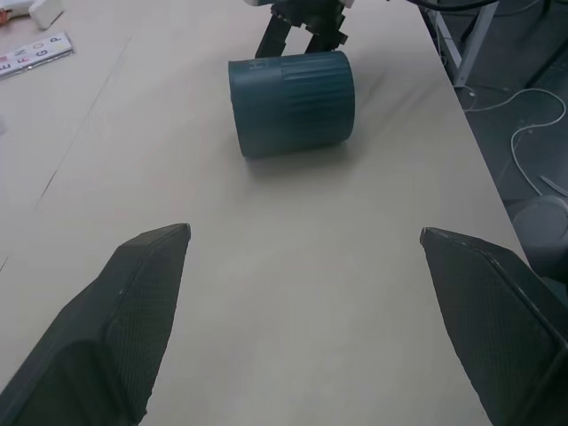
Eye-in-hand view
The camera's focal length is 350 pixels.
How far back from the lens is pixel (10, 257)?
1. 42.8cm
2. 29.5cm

2.

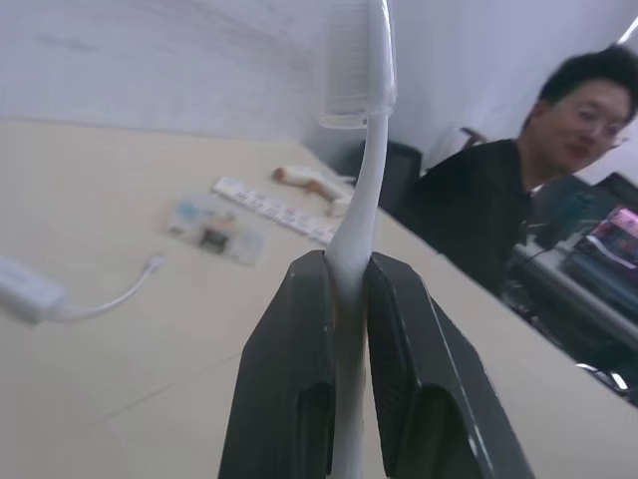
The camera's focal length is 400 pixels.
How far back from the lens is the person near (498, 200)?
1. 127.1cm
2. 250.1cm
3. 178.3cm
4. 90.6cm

4.

